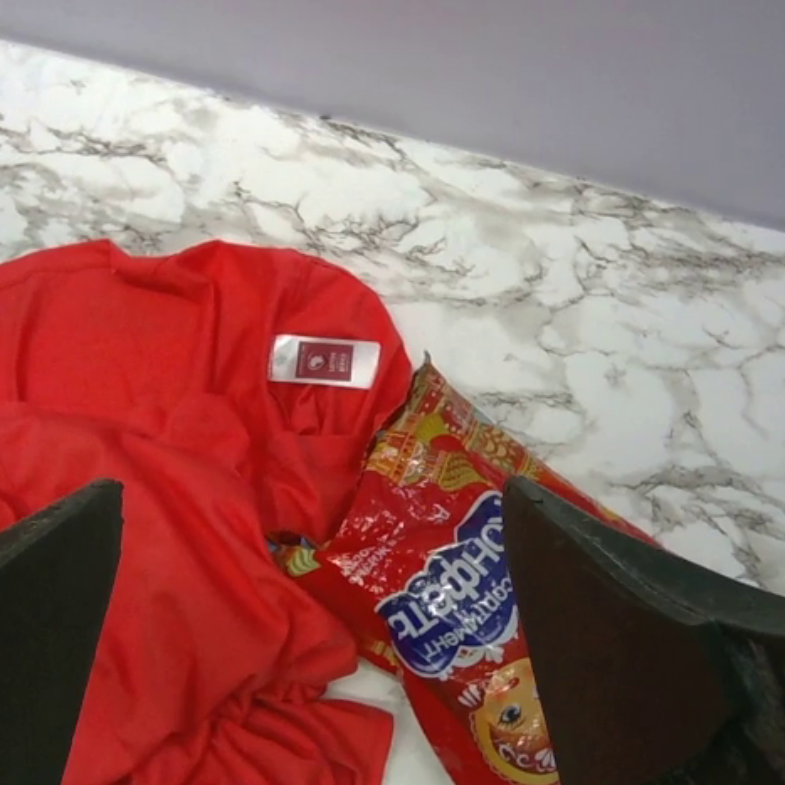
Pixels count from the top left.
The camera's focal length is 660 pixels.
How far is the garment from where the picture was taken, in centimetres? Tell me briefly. The depth of the garment is 46.9 centimeters.
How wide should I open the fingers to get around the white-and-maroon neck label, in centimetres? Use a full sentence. The real-world width of the white-and-maroon neck label is close to 3.2 centimeters.
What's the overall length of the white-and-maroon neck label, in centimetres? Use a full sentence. Tip to tip, the white-and-maroon neck label measures about 7.5 centimeters.
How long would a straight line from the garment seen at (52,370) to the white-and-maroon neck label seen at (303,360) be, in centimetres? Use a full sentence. The segment joining the garment seen at (52,370) and the white-and-maroon neck label seen at (303,360) has a length of 18.0 centimeters.
